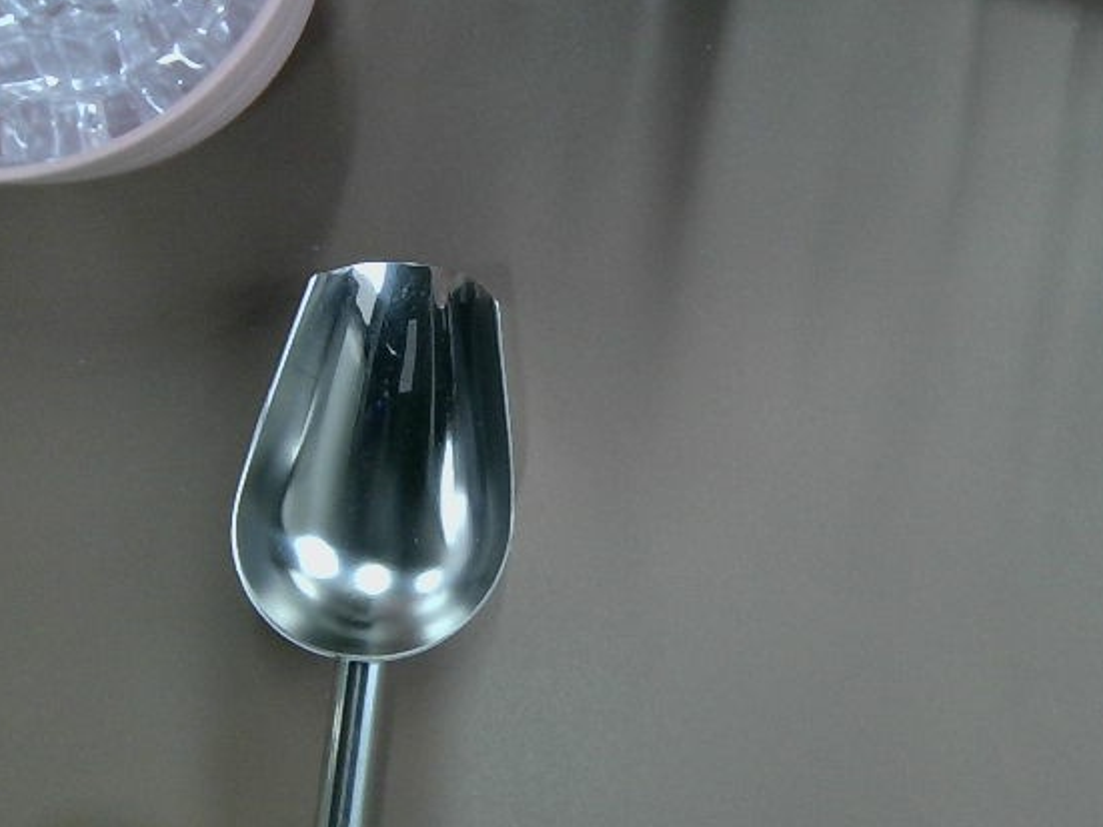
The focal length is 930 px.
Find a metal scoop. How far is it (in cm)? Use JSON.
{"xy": [381, 493], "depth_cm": 33.4}
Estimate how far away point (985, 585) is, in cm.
38.4
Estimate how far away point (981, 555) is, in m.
0.383
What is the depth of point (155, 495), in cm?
36.0
